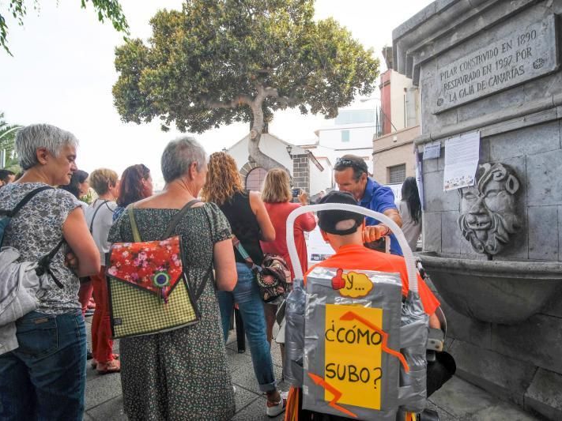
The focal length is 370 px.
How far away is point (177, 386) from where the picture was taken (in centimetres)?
177

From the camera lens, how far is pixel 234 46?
61.1 feet

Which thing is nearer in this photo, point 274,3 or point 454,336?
point 454,336

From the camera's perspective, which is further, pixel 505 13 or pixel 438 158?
pixel 438 158

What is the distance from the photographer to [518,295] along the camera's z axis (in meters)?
2.50

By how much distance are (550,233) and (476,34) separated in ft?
5.85

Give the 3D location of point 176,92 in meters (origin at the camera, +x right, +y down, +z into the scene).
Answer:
(-5.61, -6.32, 19.81)

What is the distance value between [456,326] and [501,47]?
7.91 feet

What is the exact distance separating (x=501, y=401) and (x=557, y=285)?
3.32ft

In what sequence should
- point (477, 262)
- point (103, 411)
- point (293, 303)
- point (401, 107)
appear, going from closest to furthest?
point (293, 303) → point (477, 262) → point (103, 411) → point (401, 107)

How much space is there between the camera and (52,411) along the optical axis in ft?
5.85

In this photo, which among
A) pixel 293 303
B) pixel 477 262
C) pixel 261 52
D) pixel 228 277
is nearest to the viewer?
pixel 293 303

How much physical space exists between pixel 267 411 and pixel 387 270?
1.77 metres

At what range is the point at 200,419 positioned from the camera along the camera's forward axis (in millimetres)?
1790

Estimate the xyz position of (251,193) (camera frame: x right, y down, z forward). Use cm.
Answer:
(-24, -14, 297)

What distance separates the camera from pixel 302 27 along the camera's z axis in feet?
64.8

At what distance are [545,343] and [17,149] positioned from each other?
3584 millimetres

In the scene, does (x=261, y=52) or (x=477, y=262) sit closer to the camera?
(x=477, y=262)

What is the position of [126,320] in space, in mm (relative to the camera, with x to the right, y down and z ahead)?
(-722, 512, 1715)

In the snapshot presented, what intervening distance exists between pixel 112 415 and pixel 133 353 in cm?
144

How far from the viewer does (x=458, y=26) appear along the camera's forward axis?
10.9 feet

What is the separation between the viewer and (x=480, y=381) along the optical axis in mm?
3036

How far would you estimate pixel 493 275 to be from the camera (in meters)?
2.40
